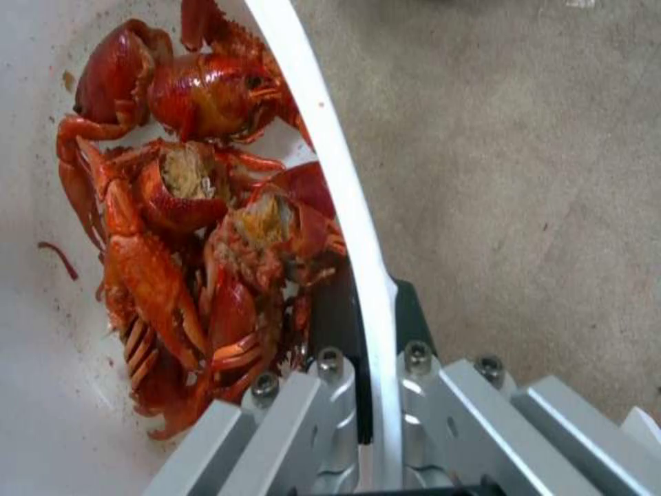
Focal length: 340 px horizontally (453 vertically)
[request] How far off is pixel <411, 258> from whoever took this picture? No need to be exact.
[reply] 745 millimetres.
[request] How far apart, point to point, are pixel <628, 111> and pixel <411, 258>? No need to be exact.
[reply] 443 millimetres.
[request] i need the depth for pixel <486, 81>
No need to be exact.
[reply] 685 millimetres.
